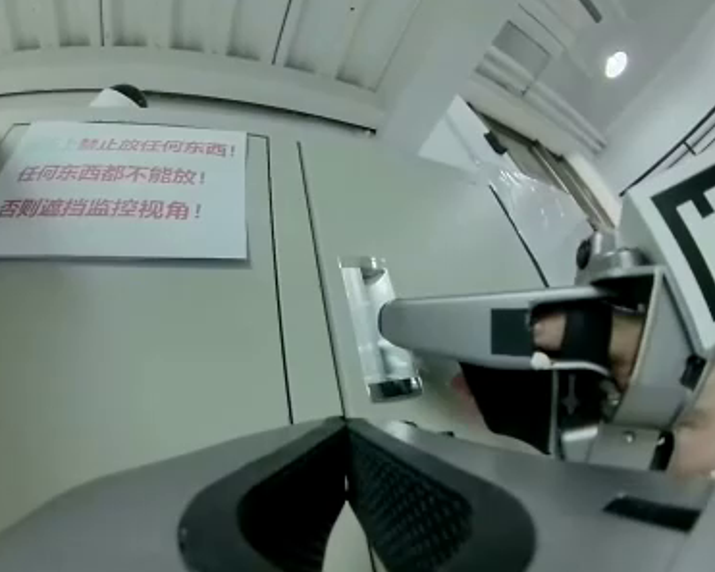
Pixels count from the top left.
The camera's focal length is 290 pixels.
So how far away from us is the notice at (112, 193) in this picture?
166 millimeters
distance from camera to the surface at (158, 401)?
128 millimeters
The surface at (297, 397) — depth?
160 millimeters
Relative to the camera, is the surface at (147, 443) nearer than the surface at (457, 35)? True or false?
True
